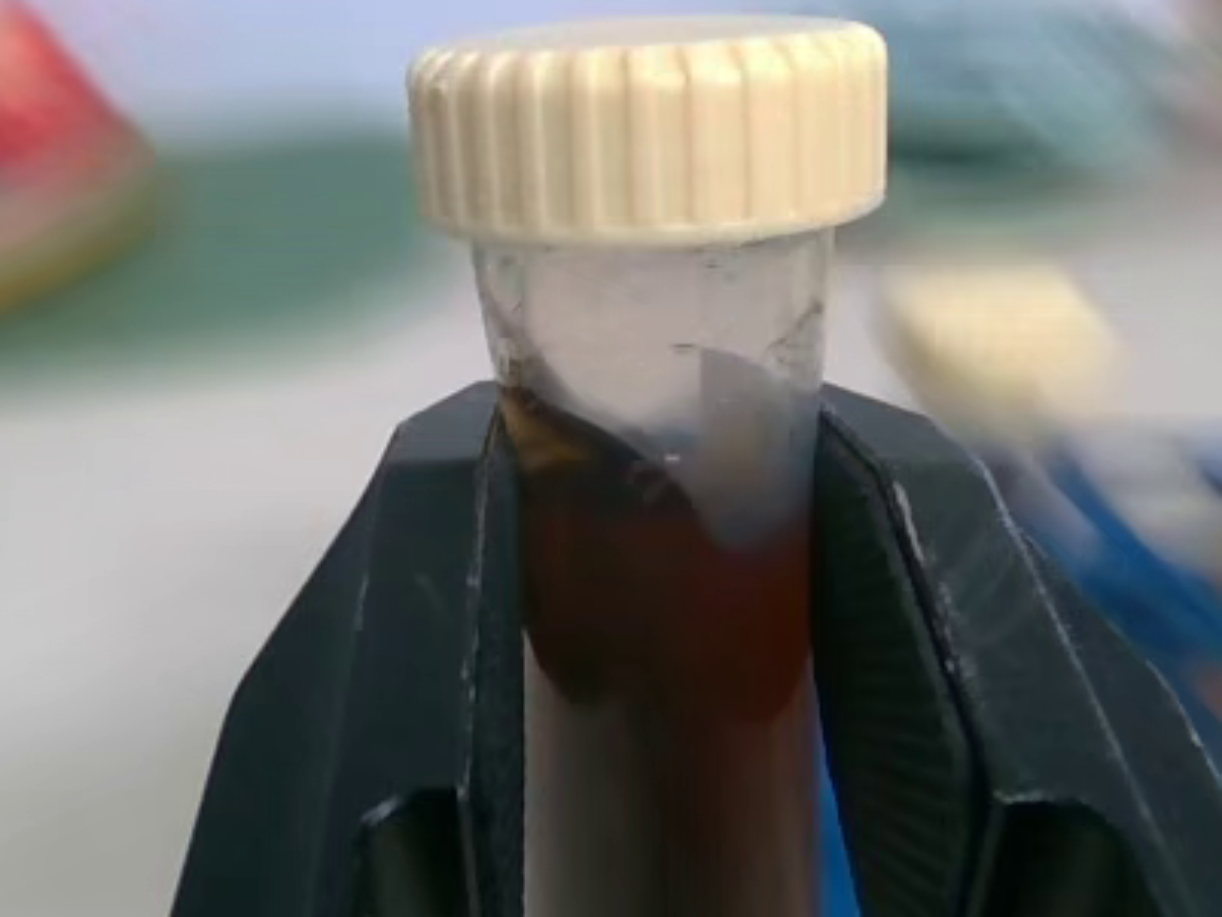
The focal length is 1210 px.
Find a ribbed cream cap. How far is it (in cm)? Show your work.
Position in the image: (644, 132)
Opposite edges: (414, 139), (886, 125)
Size in pixels = sqrt((886 - 414)**2 + (139 - 125)**2) = 472 px
True size ~ 3.0 cm
Depth = focal length * true size / size in pixels = 1210 * 3.0 / 472 = 7.7 cm
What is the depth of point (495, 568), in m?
0.075
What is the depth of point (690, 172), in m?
0.072
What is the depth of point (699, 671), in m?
0.083
